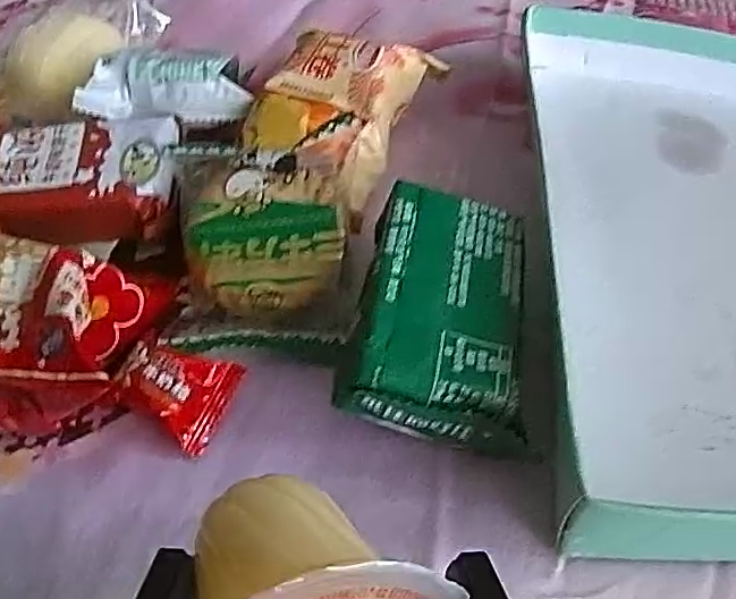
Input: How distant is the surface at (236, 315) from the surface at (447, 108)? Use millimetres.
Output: 139 mm
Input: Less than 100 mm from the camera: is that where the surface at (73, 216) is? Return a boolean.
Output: false
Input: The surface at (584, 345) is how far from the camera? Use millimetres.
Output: 198 mm
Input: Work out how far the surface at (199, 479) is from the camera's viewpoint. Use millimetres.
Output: 178 mm
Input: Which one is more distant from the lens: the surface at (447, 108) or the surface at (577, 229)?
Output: the surface at (447, 108)
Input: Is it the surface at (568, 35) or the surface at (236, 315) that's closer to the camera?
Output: the surface at (236, 315)
